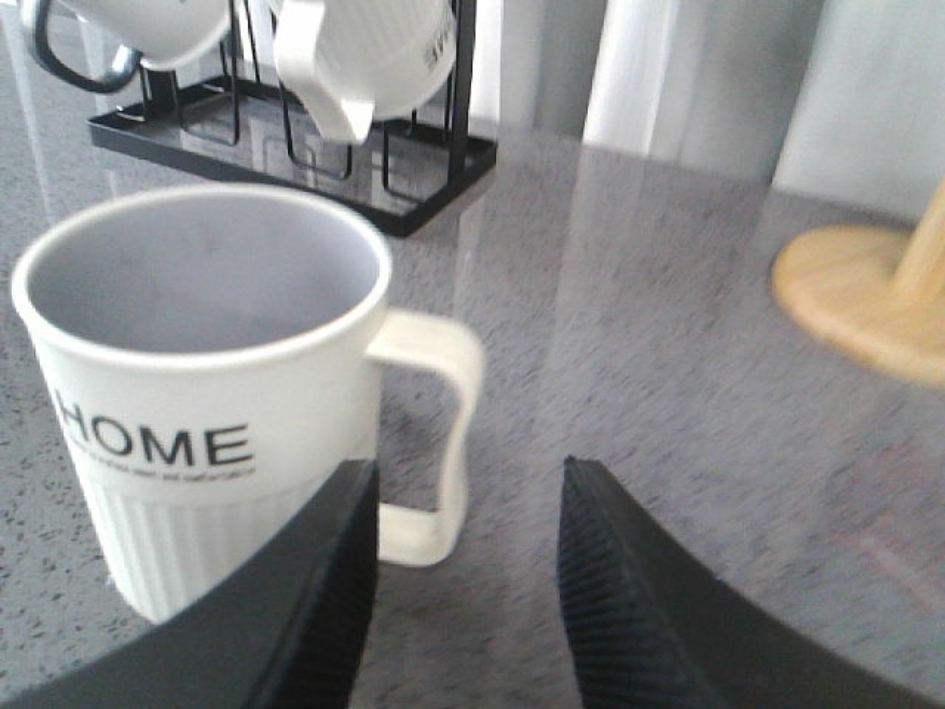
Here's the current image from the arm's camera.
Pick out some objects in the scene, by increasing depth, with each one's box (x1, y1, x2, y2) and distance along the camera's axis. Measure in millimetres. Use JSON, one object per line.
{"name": "white mug", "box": [12, 185, 484, 622], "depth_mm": 161}
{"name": "white mug", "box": [270, 0, 456, 143], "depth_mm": 345}
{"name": "wooden stand", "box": [772, 180, 945, 387], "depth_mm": 361}
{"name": "black metal rack", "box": [89, 0, 498, 236], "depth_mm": 496}

